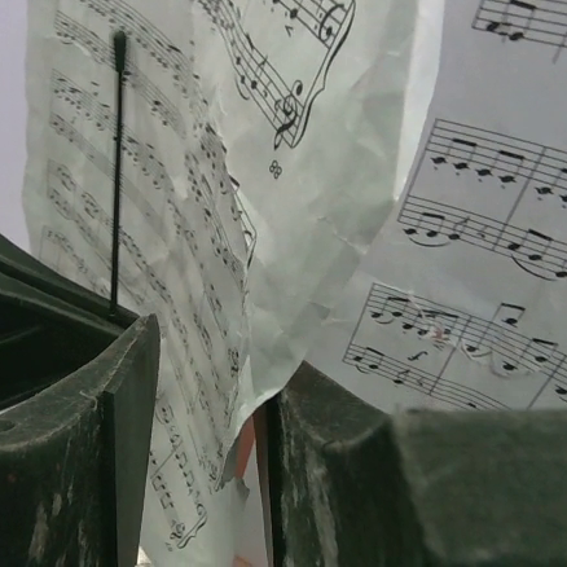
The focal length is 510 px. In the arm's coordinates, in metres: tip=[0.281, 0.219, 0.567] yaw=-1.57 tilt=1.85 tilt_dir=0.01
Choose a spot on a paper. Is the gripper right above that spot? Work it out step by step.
Paper: at (489, 295)
Where the gripper would land: (200, 509)
Error right in the image: about 0.066 m
Error up in the image: about -0.024 m (measured in the arm's xy plane; from this camera angle, the point appears above the landing spot)
Image right, in the arm's axes = (cos(yaw), sin(yaw)) = (cos(-1.57), sin(-1.57)) = (0.001, -1.000)
Image up, in the arm's axes = (-sin(yaw), cos(yaw)) = (1.000, 0.001)
Move = error right * image right + error up * image up = 0.066 * (0.001, -1.000) + (-0.024) * (1.000, 0.001) = (-0.024, -0.066) m
Target = tip + move = (0.281, 0.219) + (-0.024, -0.066) = (0.257, 0.153) m
Distance to move = sqrt((-0.024)^2 + (-0.066)^2) = 0.070 m
Lined up (within 0.02 m)? 0.070 >= 0.02, so no
